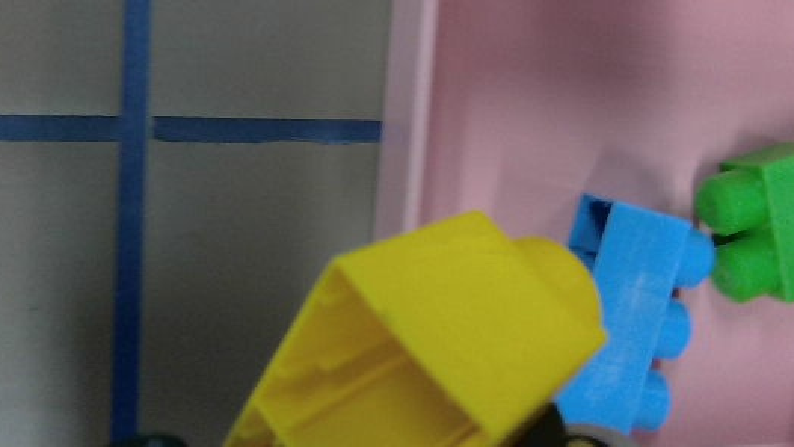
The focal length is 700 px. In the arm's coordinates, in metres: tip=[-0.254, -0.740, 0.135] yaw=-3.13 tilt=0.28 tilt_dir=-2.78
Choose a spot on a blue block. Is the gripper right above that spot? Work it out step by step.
Blue block: at (640, 252)
Spot straight below the gripper: (482, 386)
Offset right in the image ≈ 0.098 m
Offset up in the image ≈ 0.009 m
Image right, in the arm's axes = (cos(yaw), sin(yaw)) = (cos(-3.13), sin(-3.13)) = (-1.000, -0.012)
Image up, in the arm's axes = (-sin(yaw), cos(yaw)) = (0.012, -1.000)
Move = offset right × image right + offset up × image up = 0.098 × (-1.000, -0.012) + 0.009 × (0.012, -1.000) = (-0.098, -0.010) m
New position = tip + move = (-0.254, -0.740) + (-0.098, -0.010) = (-0.352, -0.750) m
Length of the move = √((-0.098)² + (-0.010)²) = 0.099 m
Lined up (within 0.02 m)? 0.099 ≥ 0.02, so no
